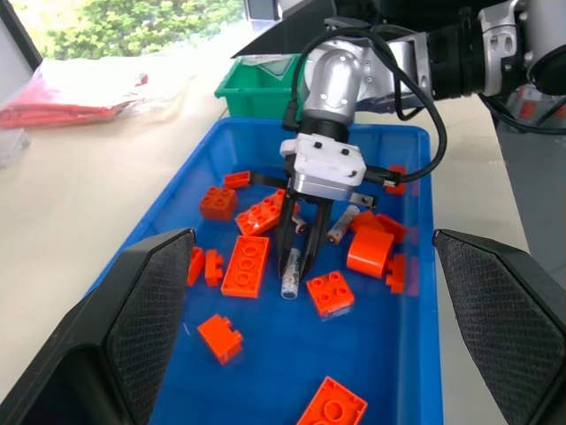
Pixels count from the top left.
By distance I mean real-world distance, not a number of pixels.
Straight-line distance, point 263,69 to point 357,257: 36.1cm.
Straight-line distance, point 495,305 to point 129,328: 7.4cm.
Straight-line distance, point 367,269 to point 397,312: 4.0cm.
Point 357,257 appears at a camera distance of 28.3cm.
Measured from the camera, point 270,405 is 22.9cm away.
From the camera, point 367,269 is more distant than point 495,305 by 20.9cm.
